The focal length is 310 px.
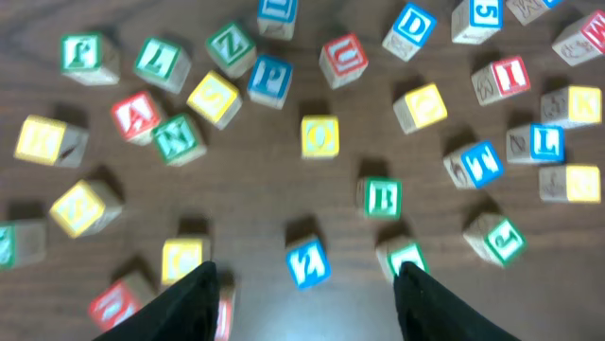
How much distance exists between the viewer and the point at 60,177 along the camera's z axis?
0.858ft

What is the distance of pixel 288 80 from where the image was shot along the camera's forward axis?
0.250m

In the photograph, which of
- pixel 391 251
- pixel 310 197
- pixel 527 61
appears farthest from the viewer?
pixel 527 61

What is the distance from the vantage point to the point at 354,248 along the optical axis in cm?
27.6

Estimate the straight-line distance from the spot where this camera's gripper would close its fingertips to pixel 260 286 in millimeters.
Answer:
189

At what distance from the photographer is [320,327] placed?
27.0 centimetres

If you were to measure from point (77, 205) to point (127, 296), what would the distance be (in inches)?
3.11

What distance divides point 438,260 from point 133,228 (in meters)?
0.273

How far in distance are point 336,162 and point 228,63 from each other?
0.406 ft

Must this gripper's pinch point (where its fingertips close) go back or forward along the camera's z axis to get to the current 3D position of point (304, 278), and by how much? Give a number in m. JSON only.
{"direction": "forward", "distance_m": 0.147}

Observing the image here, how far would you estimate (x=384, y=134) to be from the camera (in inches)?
11.21

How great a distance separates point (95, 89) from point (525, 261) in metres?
0.424

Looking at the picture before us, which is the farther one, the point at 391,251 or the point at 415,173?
the point at 415,173

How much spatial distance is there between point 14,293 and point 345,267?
10.99 inches

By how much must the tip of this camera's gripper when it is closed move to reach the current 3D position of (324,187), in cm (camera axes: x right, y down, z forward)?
(1.9, -2.0, 18.2)

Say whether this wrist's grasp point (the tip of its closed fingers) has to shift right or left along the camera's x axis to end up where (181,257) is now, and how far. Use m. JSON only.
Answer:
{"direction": "left", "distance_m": 0.094}

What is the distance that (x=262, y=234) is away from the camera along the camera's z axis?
0.890ft

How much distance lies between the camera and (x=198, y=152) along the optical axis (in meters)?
0.259

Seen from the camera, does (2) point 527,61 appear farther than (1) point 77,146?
Yes

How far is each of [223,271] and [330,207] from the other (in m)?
0.109

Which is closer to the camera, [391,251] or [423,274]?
[423,274]

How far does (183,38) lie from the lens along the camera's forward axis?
0.276 meters

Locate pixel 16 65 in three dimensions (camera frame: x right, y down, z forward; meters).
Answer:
(-0.250, -0.091, 0.264)

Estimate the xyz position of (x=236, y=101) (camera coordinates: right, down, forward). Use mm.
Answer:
(-56, -57, 254)

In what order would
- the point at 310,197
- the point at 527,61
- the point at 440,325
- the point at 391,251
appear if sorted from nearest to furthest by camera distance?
1. the point at 440,325
2. the point at 391,251
3. the point at 310,197
4. the point at 527,61

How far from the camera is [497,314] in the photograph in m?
0.282

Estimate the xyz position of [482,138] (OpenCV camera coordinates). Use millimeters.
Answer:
(170, -31, 292)
